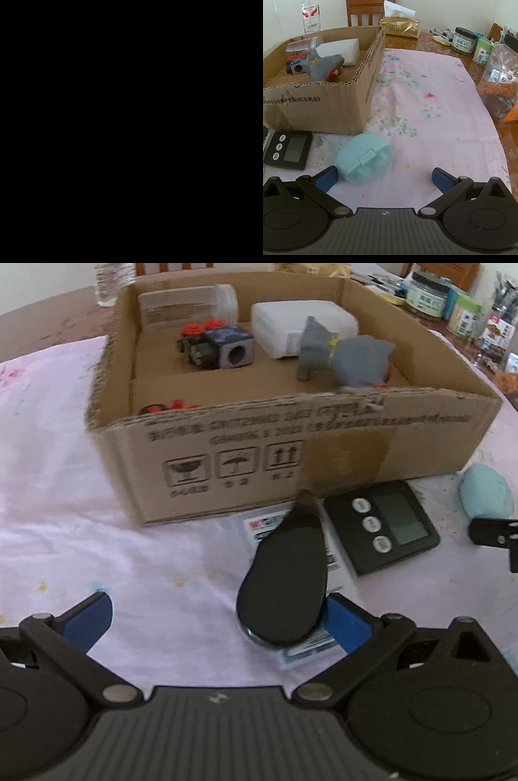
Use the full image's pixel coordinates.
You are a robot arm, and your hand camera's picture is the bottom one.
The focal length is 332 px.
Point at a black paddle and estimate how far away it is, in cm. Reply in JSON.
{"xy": [283, 587], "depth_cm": 14.6}
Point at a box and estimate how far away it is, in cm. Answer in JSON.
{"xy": [310, 449], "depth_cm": 15.9}
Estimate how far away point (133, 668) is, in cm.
14.6
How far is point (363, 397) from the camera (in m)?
0.136
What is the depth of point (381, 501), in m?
0.189
